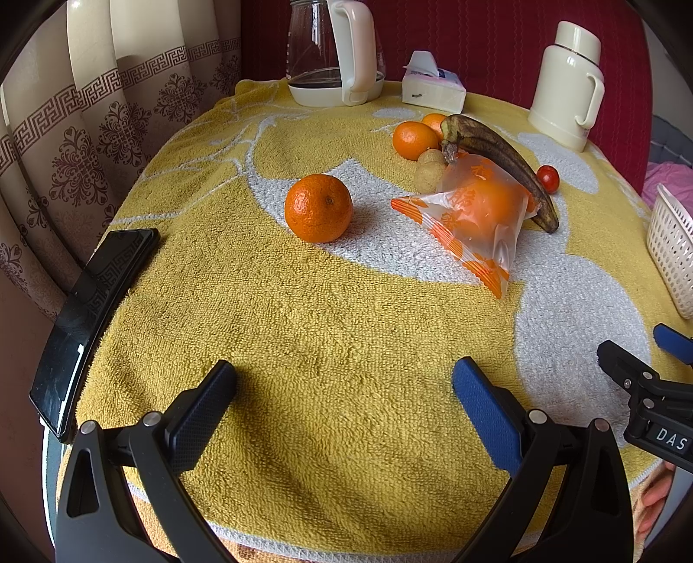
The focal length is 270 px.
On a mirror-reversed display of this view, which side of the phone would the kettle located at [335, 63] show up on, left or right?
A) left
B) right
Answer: A) left
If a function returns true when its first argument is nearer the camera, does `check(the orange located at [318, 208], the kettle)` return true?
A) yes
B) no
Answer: A) yes
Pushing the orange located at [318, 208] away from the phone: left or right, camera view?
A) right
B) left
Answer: A) right
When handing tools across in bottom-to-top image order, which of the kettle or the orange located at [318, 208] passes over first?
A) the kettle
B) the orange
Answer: B) the orange
